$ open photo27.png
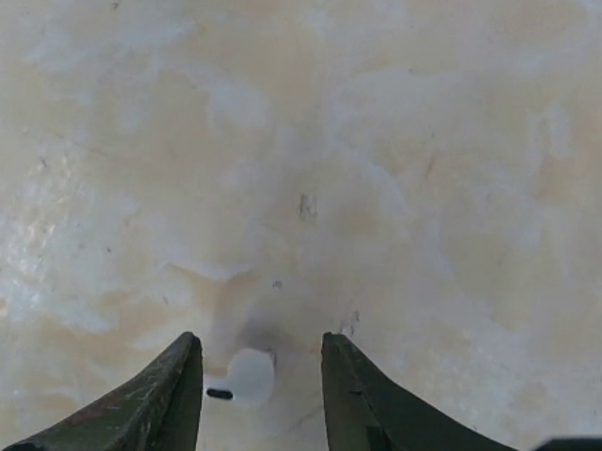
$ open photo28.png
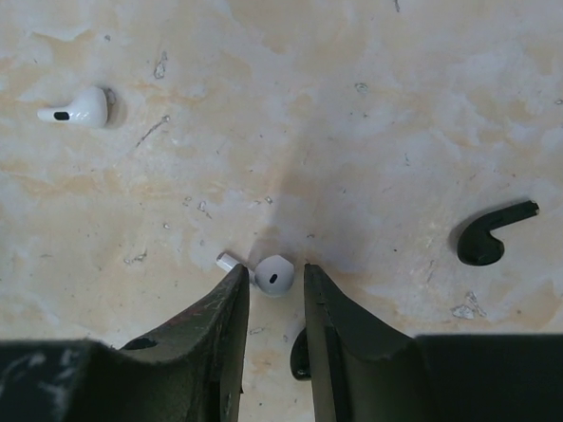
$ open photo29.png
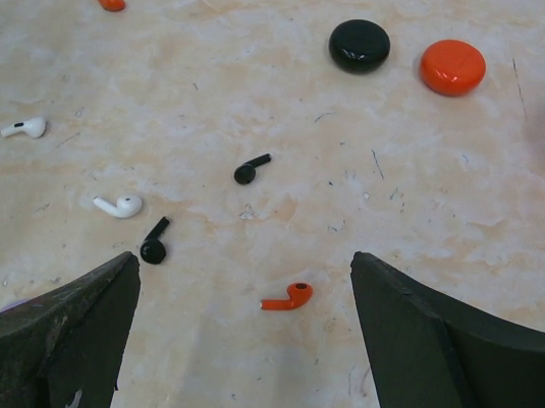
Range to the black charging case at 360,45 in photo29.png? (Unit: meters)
I'd estimate 0.317 meters.
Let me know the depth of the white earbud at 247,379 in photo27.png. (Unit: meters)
Around 0.166 meters.
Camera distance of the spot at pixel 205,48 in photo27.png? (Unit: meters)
Close to 0.167 meters.
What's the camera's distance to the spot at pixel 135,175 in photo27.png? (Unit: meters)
That's 0.168 meters.
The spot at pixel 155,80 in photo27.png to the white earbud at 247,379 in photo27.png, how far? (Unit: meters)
It comes to 0.094 meters.
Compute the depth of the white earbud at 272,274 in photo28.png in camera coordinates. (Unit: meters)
Somewhere near 0.151 meters.
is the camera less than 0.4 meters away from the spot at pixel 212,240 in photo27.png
yes
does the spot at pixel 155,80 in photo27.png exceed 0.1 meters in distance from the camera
yes
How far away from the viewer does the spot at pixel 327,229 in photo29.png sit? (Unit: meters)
Close to 0.267 meters.
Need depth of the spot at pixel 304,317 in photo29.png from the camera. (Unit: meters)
Approximately 0.241 meters.
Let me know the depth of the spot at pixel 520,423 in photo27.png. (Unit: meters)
The spot at pixel 520,423 in photo27.png sits about 0.164 meters away.
